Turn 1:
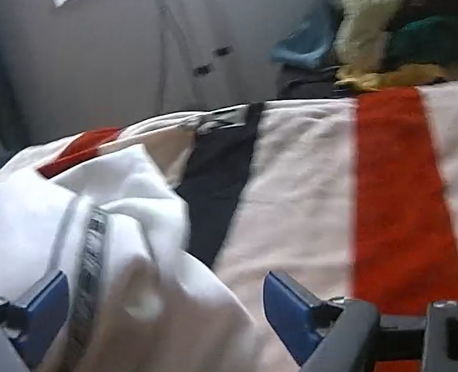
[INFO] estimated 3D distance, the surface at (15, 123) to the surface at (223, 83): 3.3 feet
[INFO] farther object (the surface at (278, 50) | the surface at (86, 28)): The surface at (86, 28)
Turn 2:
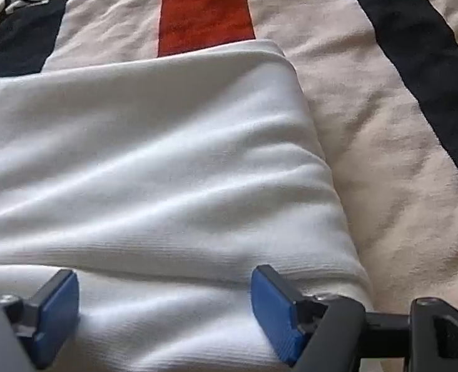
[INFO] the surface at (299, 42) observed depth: 1.4 feet
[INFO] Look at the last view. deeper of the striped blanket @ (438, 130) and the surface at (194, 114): The striped blanket @ (438, 130)
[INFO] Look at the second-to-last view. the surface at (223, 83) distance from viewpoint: 5.5 feet
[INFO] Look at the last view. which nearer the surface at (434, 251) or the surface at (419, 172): The surface at (434, 251)
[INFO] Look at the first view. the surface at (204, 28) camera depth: 5.4 feet
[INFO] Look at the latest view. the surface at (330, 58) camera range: 1.3 feet
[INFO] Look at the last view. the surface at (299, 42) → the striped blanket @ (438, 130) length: 0.5 feet
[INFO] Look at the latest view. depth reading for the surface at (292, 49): 1.4 feet
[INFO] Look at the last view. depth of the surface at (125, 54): 1.5 feet
